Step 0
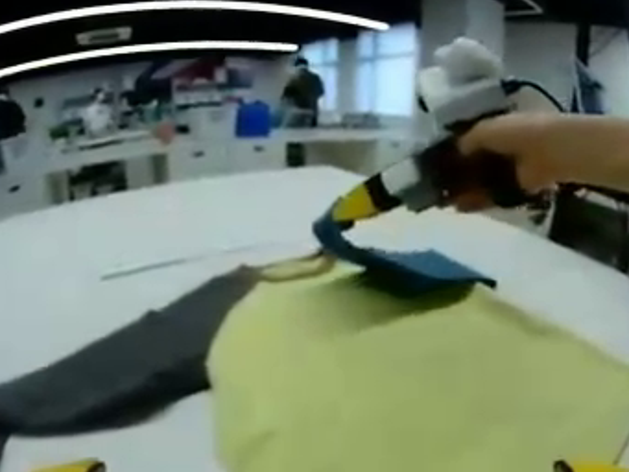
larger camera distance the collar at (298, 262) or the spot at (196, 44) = The spot at (196, 44)
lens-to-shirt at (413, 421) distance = 256 millimeters
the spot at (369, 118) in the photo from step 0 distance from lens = 4581 millimeters
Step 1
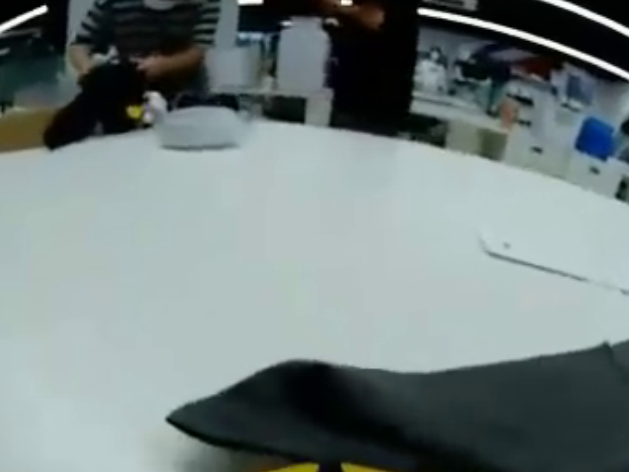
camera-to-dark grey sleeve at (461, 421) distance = 171 millimeters
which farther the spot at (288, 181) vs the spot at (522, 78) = The spot at (522, 78)
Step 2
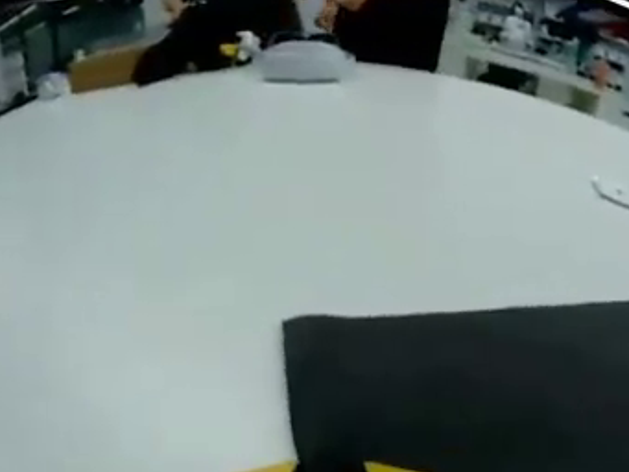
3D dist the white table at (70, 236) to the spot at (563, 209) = 398 millimeters
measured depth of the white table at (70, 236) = 247 millimeters
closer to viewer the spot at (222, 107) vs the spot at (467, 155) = The spot at (467, 155)
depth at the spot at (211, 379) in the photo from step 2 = 147 millimeters
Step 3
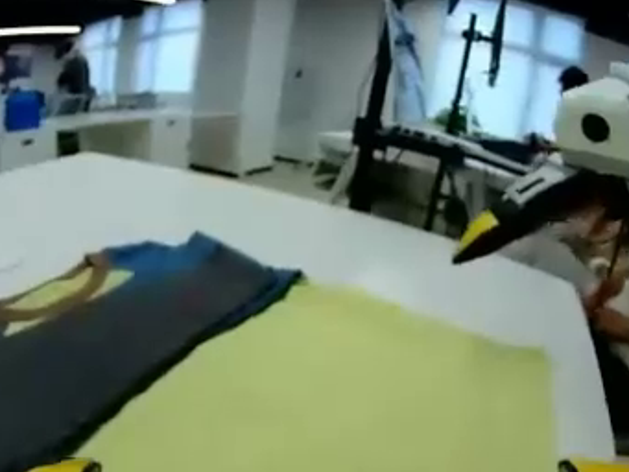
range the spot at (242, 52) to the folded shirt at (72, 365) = 4137 millimeters
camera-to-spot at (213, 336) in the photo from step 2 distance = 167 millimeters
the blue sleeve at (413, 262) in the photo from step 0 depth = 505 millimeters
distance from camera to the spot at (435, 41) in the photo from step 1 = 4768 millimeters
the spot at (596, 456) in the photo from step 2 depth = 104 millimeters
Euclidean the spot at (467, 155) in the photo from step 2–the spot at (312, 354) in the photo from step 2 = 309 millimeters
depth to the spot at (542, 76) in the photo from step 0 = 3900 millimeters
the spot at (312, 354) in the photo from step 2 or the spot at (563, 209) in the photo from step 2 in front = The spot at (312, 354) in the photo from step 2
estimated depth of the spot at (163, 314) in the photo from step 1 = 248 millimeters
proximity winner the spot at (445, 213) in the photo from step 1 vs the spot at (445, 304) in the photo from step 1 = The spot at (445, 304) in the photo from step 1
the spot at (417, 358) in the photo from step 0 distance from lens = 330 millimeters
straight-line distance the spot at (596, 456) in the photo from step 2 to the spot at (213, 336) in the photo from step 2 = 173 millimeters
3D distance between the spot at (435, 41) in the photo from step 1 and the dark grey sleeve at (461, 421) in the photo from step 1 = 5625 millimeters
